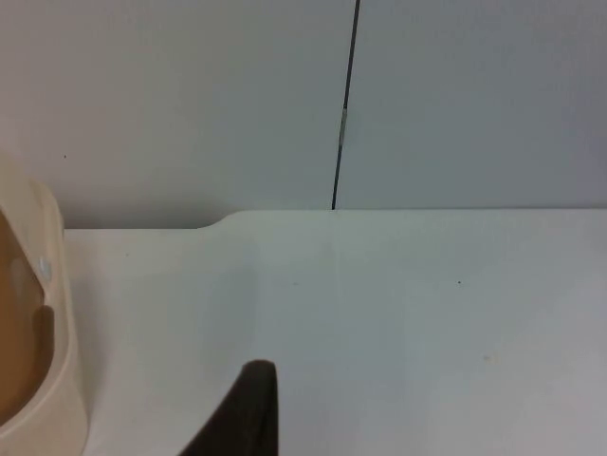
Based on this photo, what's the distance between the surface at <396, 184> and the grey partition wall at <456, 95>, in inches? I'd say 4.9 inches.
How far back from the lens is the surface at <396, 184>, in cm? It's about 66.2 centimetres away.
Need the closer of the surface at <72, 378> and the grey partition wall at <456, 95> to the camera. That would be the surface at <72, 378>.
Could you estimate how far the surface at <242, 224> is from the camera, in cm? Around 66.1 centimetres.
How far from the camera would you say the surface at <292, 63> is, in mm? 537 millimetres from the camera.
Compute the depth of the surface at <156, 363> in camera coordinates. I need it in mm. Around 536 millimetres.
